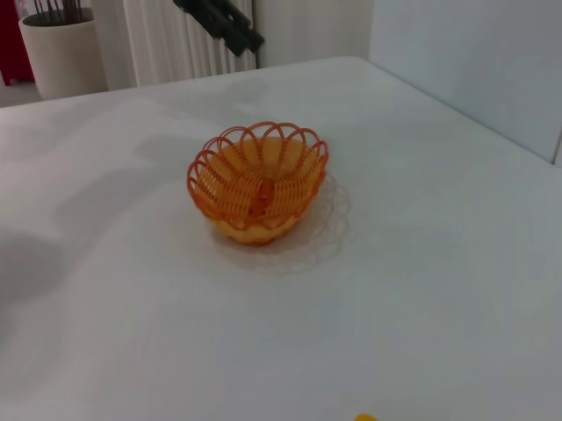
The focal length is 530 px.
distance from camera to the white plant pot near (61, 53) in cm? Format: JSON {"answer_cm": 191.6}
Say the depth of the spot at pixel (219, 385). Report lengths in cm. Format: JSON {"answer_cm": 33.4}
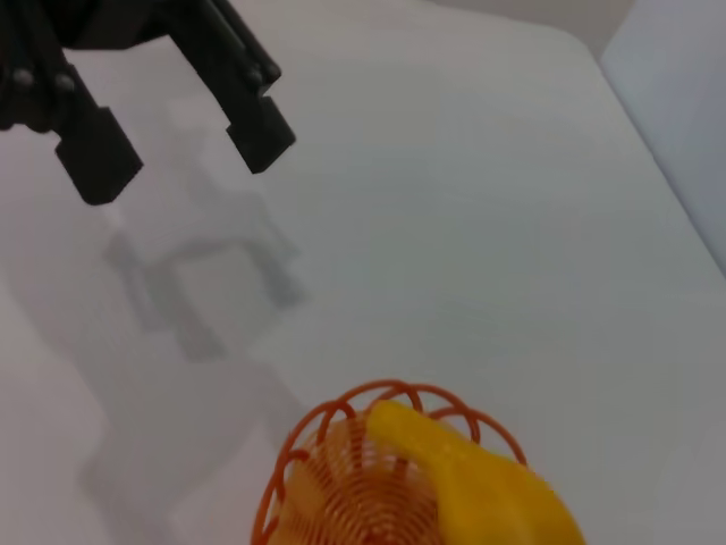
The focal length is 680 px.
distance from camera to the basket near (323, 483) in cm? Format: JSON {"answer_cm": 26.7}
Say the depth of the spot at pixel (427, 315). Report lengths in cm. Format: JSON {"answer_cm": 36.7}
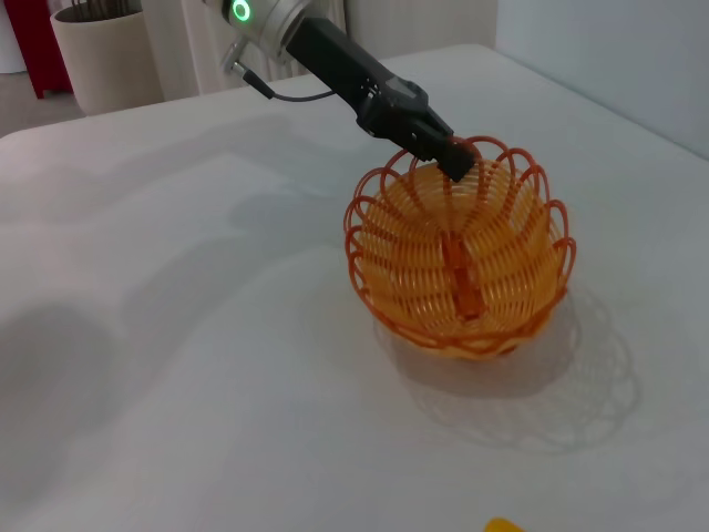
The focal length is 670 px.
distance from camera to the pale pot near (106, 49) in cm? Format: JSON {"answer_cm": 190.5}
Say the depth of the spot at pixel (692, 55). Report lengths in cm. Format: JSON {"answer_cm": 54.9}
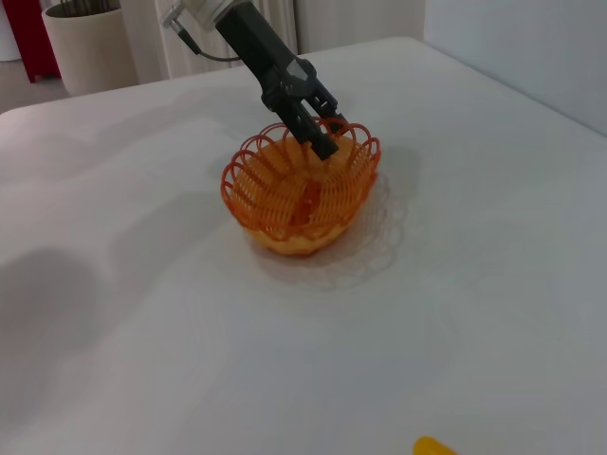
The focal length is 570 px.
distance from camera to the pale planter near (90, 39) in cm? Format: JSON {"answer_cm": 190.0}
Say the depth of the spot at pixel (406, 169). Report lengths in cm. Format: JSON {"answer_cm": 53.8}
